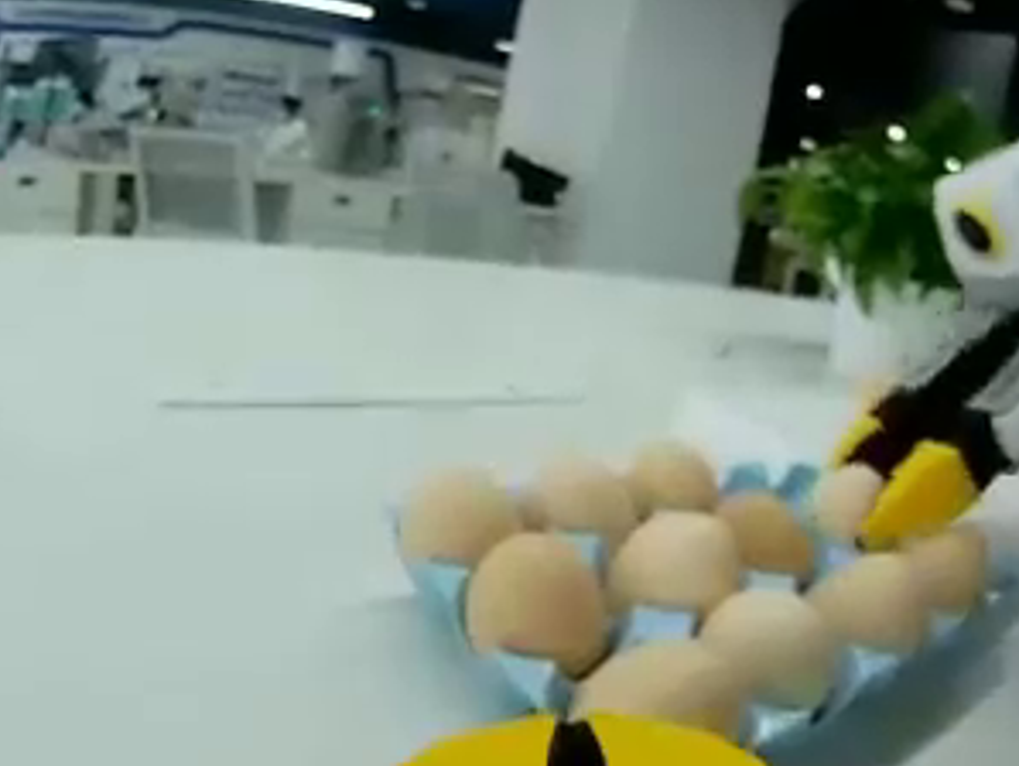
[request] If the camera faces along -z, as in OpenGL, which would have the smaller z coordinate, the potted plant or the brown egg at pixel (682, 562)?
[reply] the potted plant
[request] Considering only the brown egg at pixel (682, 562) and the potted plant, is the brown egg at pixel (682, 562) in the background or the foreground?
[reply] the foreground
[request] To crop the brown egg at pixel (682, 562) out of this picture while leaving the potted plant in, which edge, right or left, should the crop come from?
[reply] left
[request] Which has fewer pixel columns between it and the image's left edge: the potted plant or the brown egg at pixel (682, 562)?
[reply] the brown egg
